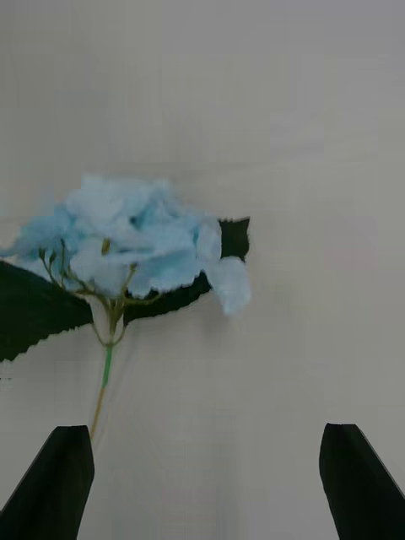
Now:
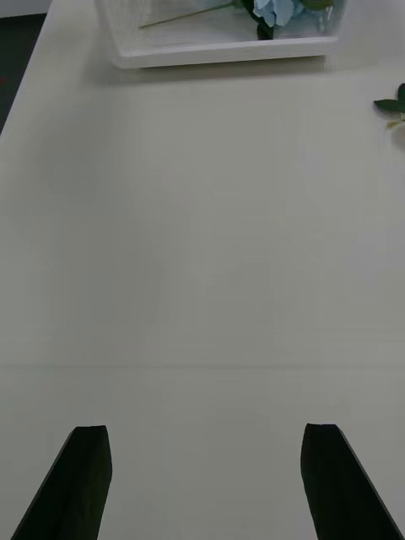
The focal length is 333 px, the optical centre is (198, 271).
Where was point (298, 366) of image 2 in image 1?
[286, 154]
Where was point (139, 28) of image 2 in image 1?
out of view
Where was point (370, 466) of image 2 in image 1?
[385, 248]
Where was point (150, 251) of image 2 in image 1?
[77, 56]
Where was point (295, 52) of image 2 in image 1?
out of view
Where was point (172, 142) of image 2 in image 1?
out of view
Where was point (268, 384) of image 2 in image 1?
[251, 183]
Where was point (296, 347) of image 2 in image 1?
[282, 130]
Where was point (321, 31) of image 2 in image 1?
out of view
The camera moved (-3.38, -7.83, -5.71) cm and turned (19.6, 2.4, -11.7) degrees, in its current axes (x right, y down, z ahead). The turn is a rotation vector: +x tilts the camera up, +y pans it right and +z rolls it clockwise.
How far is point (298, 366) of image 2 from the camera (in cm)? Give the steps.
Match in image 1: (286, 154)
Lens distortion: small
With the camera's turn undone = (286, 154) rotated by (-19.6, -2.4, 11.7) degrees = (277, 290)
Shift in y = 290 - 366 = -76 px
Pixels from centre = 290 - 271 = 19 px
Depth = (focal length × move down - pixels from centre × move ahead) / shift = (333 × (-7.83) - 19 × (-5.71)) / (-76) = (-2607.39 - (-108.49)) / (-76) = -2498.9 / (-76) = 32.9 cm
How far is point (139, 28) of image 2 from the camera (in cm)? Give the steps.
Match in image 1: out of view, so can't triangulate
Depth ≈ 58.7 cm
